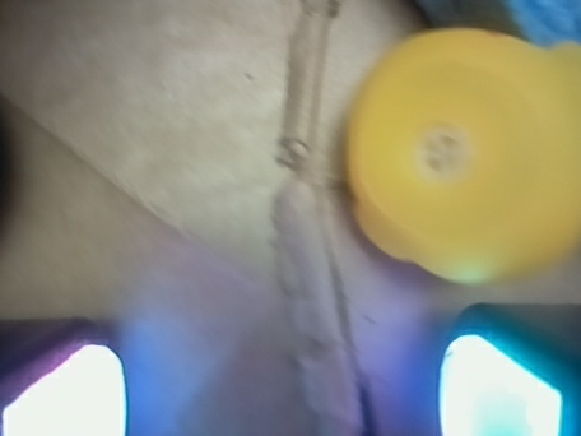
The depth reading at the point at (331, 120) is 74mm.
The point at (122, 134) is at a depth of 72mm.
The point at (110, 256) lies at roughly 72mm from the camera.
